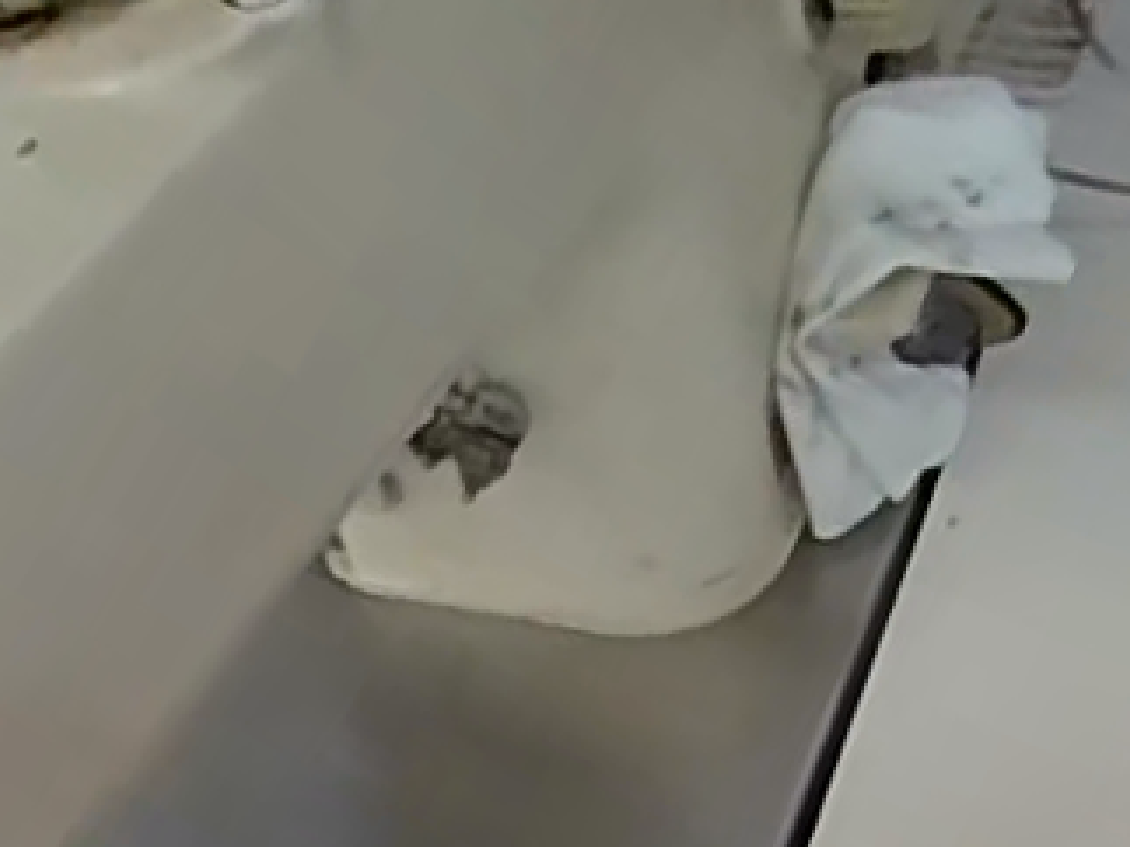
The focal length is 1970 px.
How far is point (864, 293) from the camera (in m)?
0.47
